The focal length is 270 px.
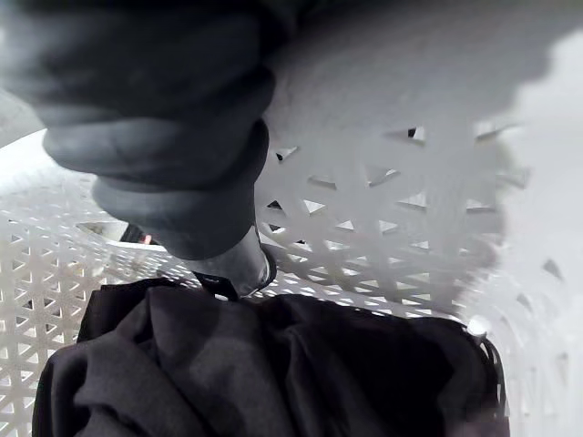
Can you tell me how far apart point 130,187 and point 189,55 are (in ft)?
0.117

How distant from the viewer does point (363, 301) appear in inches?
6.02

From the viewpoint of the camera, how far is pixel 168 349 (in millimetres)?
122

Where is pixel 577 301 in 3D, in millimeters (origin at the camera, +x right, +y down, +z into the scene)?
(73, 18, 67)

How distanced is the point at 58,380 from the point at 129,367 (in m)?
0.040

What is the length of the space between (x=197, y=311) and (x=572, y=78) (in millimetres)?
142

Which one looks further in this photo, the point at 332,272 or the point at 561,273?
the point at 332,272

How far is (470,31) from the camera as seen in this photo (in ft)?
0.135

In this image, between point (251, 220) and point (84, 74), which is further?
point (251, 220)

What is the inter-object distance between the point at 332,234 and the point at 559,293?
6.5cm

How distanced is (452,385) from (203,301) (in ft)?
0.392

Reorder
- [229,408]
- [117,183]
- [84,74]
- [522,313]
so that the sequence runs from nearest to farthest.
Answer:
1. [84,74]
2. [117,183]
3. [522,313]
4. [229,408]

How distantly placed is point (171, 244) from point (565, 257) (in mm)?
99

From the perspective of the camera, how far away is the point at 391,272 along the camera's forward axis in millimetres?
120

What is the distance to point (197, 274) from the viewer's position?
9.6 centimetres

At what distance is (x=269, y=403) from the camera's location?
0.362 ft

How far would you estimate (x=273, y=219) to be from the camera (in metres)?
0.106

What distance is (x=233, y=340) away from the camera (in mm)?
122

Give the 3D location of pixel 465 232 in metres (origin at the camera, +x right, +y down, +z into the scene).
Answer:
(0.052, 0.001, 0.078)

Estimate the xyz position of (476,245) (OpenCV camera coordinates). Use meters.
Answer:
(0.058, 0.005, 0.082)

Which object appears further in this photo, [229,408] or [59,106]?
[229,408]

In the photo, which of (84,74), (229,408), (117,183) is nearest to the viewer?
(84,74)

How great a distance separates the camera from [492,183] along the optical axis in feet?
0.198
